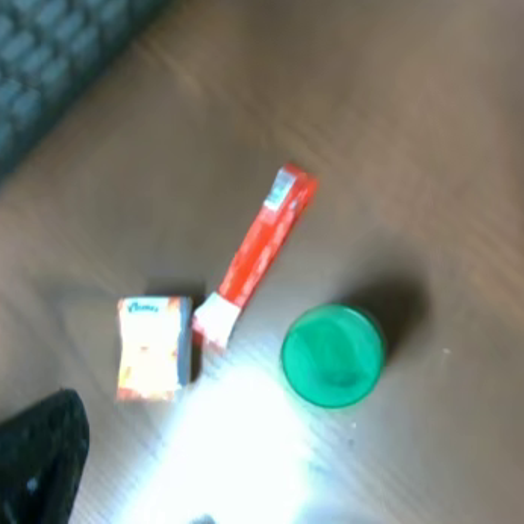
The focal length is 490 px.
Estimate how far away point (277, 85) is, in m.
0.428
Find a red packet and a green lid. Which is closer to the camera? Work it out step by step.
Red packet: at (293, 188), depth ≈ 40.7 cm
Green lid: at (333, 350), depth ≈ 31.1 cm
Comparison: 31.1 < 40.7
Closer: green lid
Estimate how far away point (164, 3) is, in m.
0.450
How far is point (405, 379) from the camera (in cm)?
38.4
